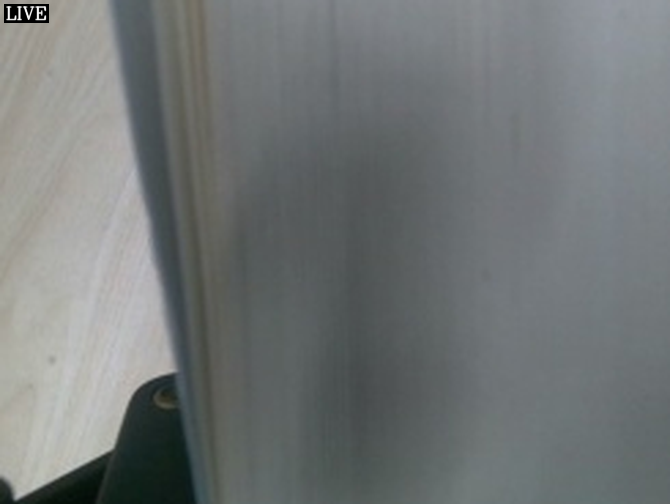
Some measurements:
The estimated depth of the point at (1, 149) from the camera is 26 centimeters.
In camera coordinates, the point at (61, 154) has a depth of 27 centimeters.
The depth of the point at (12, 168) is 26 centimeters.
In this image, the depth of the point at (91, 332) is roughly 26 centimeters.
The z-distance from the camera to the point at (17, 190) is 26 centimeters.
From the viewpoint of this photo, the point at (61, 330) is 26 centimeters away.
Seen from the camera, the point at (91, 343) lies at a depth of 26 centimeters.
